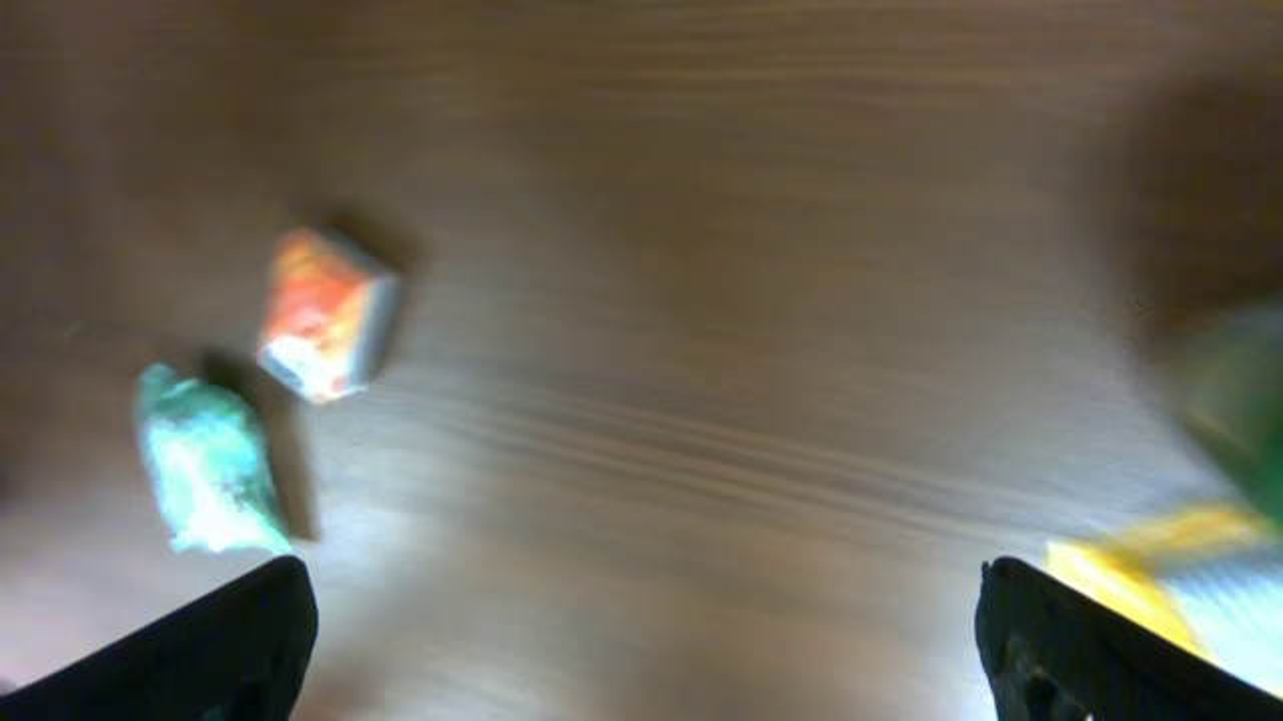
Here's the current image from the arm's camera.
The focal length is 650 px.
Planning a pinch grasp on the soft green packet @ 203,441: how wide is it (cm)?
about 6.6 cm

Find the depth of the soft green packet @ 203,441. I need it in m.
about 0.374 m

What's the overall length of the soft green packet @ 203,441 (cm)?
about 10.9 cm

